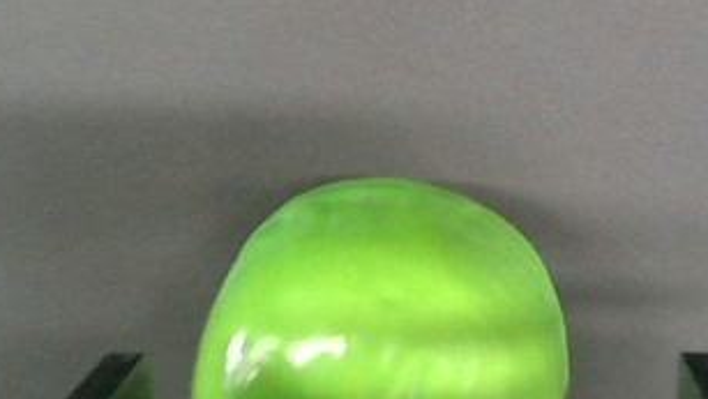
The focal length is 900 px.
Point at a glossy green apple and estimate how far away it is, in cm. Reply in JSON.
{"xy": [381, 377], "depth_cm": 15.7}
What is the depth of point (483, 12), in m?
0.22
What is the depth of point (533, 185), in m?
0.22
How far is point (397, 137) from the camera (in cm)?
22.3
